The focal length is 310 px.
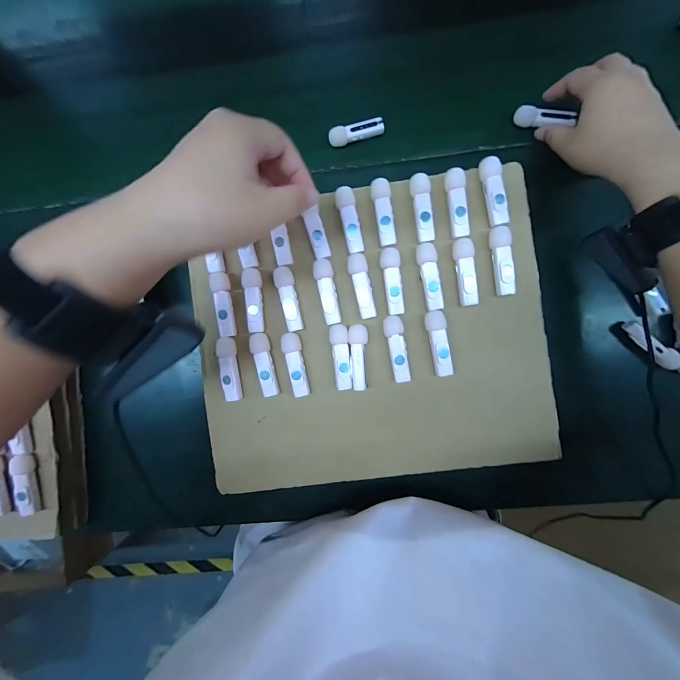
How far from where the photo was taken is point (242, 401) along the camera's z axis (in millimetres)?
319

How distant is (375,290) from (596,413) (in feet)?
1.000

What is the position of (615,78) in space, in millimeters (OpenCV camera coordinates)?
(231, -220, 257)

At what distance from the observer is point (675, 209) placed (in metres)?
0.230

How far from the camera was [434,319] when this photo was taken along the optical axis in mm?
296

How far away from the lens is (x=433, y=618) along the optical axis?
0.209 meters

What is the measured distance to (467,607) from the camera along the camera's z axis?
21.0cm

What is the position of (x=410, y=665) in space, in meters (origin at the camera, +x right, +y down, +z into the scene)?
(0.043, 0.200, 0.188)

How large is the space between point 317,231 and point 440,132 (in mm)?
229

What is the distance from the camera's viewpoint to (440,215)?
0.305 meters

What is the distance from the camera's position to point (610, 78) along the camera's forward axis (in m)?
0.259

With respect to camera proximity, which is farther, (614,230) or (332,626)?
(614,230)

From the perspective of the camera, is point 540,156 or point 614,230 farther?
point 540,156

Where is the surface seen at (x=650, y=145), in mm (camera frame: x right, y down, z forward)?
(251, -158, 248)

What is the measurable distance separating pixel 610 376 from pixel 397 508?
0.282 metres

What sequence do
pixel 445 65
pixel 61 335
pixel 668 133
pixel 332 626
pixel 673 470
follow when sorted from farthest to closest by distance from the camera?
1. pixel 445 65
2. pixel 673 470
3. pixel 668 133
4. pixel 332 626
5. pixel 61 335

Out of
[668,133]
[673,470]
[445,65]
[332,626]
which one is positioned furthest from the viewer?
[445,65]

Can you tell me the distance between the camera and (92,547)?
0.808 m

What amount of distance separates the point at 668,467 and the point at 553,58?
50.3 cm

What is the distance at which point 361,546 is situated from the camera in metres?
0.250

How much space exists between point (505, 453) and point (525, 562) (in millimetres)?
100

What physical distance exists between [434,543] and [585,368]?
0.281 metres

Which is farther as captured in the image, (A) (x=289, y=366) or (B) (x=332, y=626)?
(A) (x=289, y=366)
